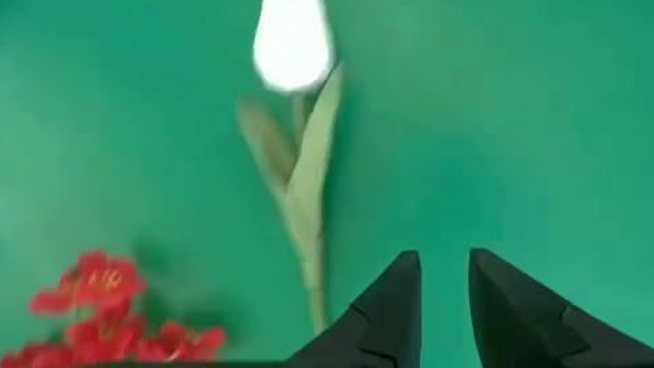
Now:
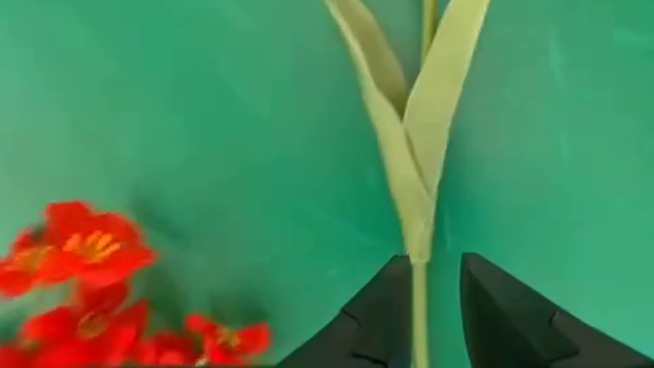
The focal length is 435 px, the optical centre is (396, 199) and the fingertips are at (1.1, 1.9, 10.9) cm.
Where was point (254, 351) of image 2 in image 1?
[213, 347]
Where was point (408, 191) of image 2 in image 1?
[298, 239]
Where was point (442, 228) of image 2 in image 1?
[330, 259]
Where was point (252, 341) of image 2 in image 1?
[211, 341]
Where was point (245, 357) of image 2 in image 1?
[207, 352]
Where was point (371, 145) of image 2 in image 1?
[274, 209]
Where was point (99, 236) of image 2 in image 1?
[111, 272]
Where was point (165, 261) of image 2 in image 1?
[154, 288]
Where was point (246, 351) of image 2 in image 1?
[208, 347]
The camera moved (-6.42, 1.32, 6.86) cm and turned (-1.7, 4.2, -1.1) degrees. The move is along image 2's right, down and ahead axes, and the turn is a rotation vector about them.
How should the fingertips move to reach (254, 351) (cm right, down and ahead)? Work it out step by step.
Match in image 1: (213, 347)
Lens distortion: small
With the camera's turn undone = (213, 347) rotated by (1.7, -4.2, 1.1) degrees = (173, 334)
Shift in x = 173 − 254 = -81 px
Pixels from centre = 173 − 396 = -223 px
Depth = (focal length × move right − pixels from centre × move ahead) ÷ shift = (435 × (-6.42) − (-223) × 6.86) ÷ (-81) = (-2792.7 − (-1529.78)) ÷ (-81) = -1262.92 ÷ (-81) = 15.6 cm
Right of the camera = (x − centre x) × depth ÷ focal length = (254 − 396) × 15.6 ÷ 435 = -5.1 cm
Down from the camera = (y − centre y) × depth ÷ focal length = (351 − 199) × 15.6 ÷ 435 = 5.5 cm
Offset = (right, down, depth) − fingertips = (-5.1, 5.5, 15.6) − (1.1, 1.9, 10.9) = (-6.2, 3.6, 4.7) cm
Would closing now pinch that exact spot? no
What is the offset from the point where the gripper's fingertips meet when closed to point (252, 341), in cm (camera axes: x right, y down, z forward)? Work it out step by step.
Match in image 1: (211, 341)
Lens distortion: small
With the camera's turn undone = (211, 341) rotated by (1.7, -4.2, 1.1) degrees = (171, 328)
Shift in x = 171 − 252 = -81 px
Pixels from centre = 171 − 396 = -225 px
Depth = (focal length × move right − pixels from centre × move ahead) ÷ shift = (435 × (-6.42) − (-225) × 6.86) ÷ (-81) = (-2792.7 − (-1543.5)) ÷ (-81) = -1249.2 ÷ (-81) = 15.4 cm
Right of the camera = (x − centre x) × depth ÷ focal length = (252 − 396) × 15.4 ÷ 435 = -5.1 cm
Down from the camera = (y − centre y) × depth ÷ focal length = (341 − 199) × 15.4 ÷ 435 = 5.0 cm
Offset = (right, down, depth) − fingertips = (-5.1, 5.0, 15.4) − (1.1, 1.9, 10.9) = (-6.2, 3.1, 4.5) cm
Would closing now pinch that exact spot? no
